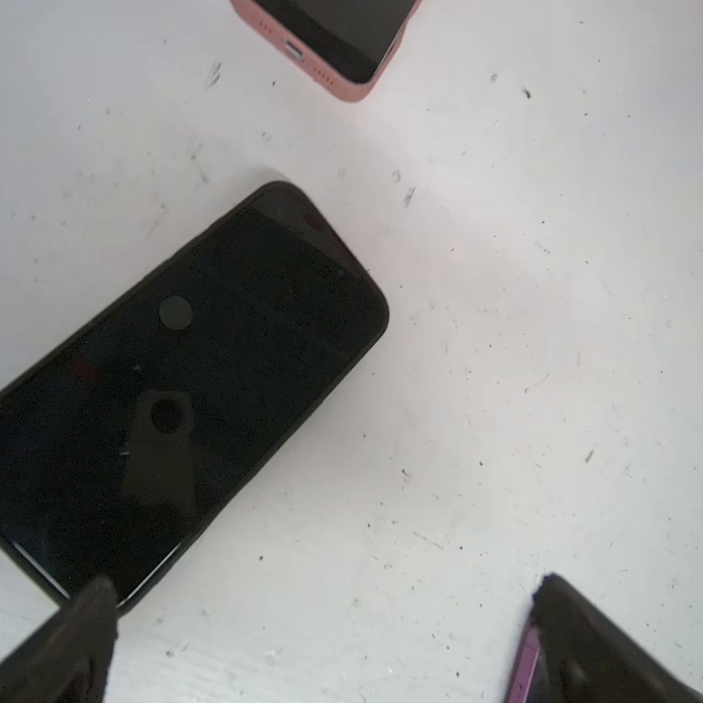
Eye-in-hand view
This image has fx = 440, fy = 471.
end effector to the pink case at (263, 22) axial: 16 centimeters
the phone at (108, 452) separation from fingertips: 9 centimeters
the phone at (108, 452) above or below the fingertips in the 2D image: above
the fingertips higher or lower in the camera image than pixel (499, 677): higher
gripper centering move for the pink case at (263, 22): left 2 centimeters, then up 12 centimeters
